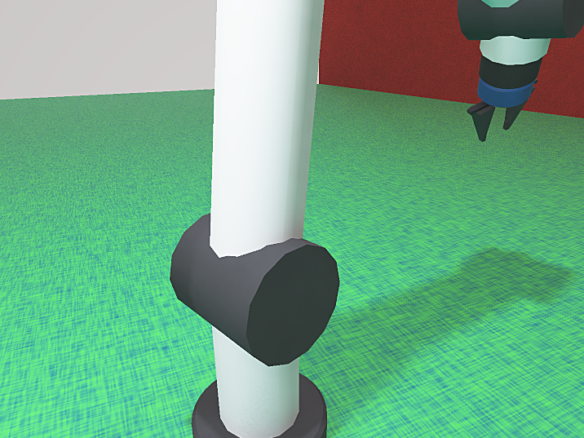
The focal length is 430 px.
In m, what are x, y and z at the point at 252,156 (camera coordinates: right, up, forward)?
(-0.029, 0.046, 0.316)

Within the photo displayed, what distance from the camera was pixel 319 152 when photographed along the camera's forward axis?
5.459ft

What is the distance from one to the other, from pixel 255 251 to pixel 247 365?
0.108 m

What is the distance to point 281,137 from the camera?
0.316m

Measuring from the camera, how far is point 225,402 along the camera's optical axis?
0.402 metres

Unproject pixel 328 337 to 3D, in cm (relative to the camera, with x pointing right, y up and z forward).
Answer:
(5.0, -16.5, 60.3)

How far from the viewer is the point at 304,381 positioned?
47.5 centimetres

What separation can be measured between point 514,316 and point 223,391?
0.463m

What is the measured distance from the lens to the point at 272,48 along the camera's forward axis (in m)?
0.294

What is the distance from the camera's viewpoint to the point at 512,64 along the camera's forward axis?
53.2 centimetres

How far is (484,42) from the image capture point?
1.779 feet

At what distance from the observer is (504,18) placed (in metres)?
0.486

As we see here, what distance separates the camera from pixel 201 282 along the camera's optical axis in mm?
355

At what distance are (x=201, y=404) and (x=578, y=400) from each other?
42.1 centimetres

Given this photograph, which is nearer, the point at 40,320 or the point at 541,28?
the point at 541,28

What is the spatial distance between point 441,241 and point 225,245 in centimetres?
65.9

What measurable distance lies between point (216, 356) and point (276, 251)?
134mm

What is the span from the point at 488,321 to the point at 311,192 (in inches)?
25.82

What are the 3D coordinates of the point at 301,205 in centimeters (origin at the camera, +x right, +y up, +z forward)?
(0.7, 1.1, 35.0)
